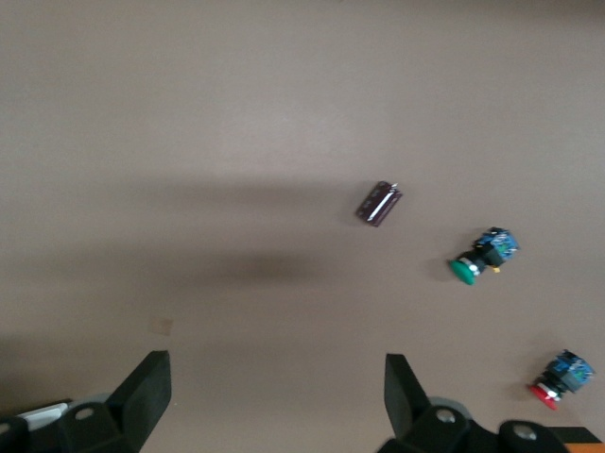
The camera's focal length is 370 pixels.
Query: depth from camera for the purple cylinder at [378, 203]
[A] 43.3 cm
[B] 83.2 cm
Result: [A] 43.3 cm
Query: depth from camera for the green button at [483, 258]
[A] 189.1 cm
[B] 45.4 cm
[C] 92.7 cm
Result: [B] 45.4 cm
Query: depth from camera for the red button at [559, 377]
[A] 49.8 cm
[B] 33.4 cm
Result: [A] 49.8 cm
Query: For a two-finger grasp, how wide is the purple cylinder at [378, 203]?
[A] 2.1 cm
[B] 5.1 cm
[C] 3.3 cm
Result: [C] 3.3 cm
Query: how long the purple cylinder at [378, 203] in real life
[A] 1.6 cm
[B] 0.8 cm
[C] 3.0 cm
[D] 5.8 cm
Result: [D] 5.8 cm
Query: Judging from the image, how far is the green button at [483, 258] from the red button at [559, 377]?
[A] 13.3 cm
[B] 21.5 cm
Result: [B] 21.5 cm
